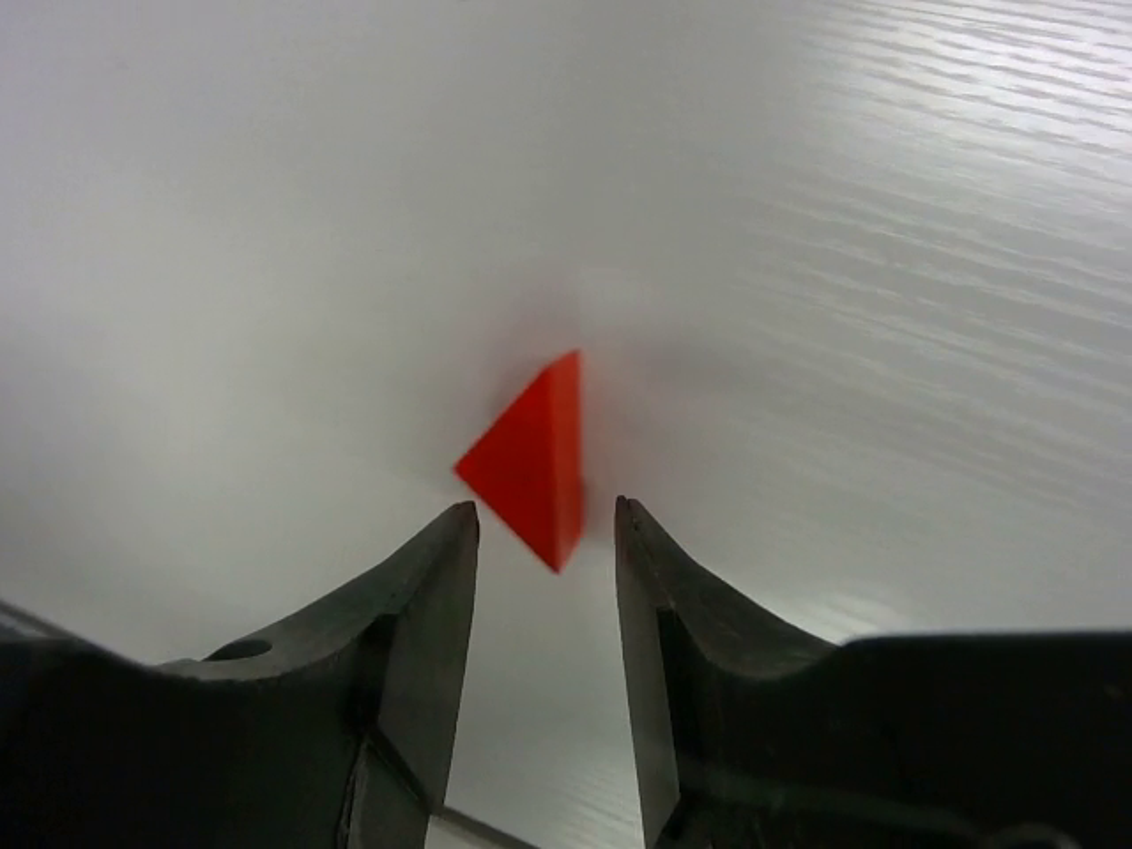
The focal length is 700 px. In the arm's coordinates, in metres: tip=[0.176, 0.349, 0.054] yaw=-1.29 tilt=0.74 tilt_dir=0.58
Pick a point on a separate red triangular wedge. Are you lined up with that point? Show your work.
Separate red triangular wedge: pixel (524, 464)
Where the gripper would land if lowered straight down: (566, 499)
Error right in the image: about -0.010 m
Error up in the image: about 0.009 m
Image right, in the arm's axes = (cos(yaw), sin(yaw)) = (cos(-1.29), sin(-1.29)) = (0.277, -0.961)
Image up, in the arm's axes = (-sin(yaw), cos(yaw)) = (0.961, 0.277)
Move = error right * image right + error up * image up = -0.010 * (0.277, -0.961) + 0.009 * (0.961, 0.277) = (0.006, 0.012) m
New position = tip + move = (0.176, 0.349) + (0.006, 0.012) = (0.182, 0.361) m
Length of the move = sqrt(0.006^2 + 0.012^2) = 0.013 m
Lined up (within 0.02 m)? 0.013 < 0.02, so yes
